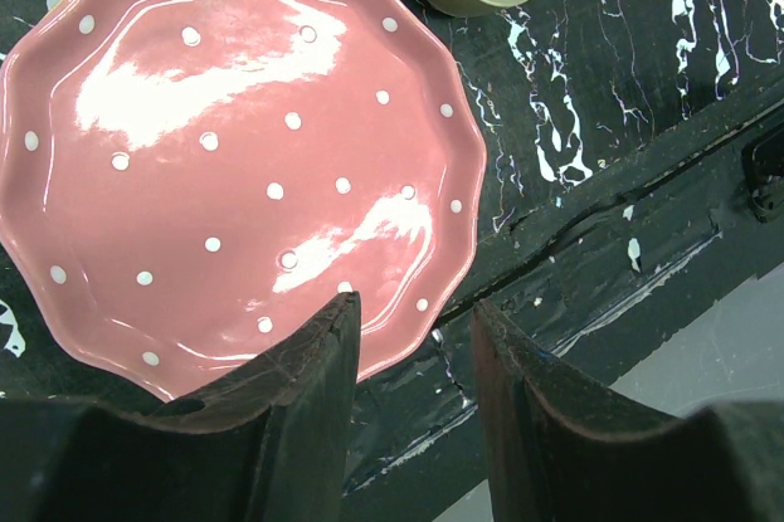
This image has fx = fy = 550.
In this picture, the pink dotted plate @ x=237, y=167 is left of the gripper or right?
Left for the pink dotted plate @ x=237, y=167.
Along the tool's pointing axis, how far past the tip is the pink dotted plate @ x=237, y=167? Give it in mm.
About 88 mm, forward only.
